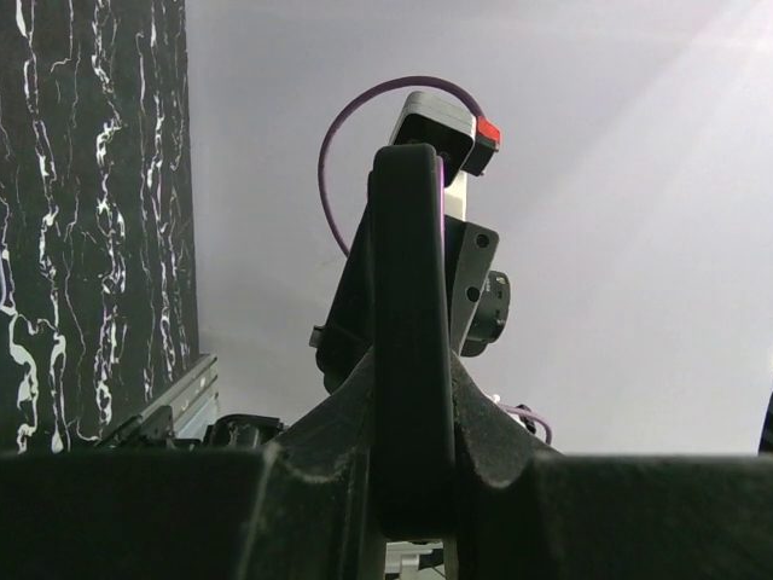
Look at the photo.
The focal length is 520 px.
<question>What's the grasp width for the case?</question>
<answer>roughly 0.5 inches</answer>
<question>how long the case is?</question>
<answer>roughly 2.9 inches</answer>
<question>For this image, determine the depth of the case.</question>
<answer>roughly 3.8 inches</answer>
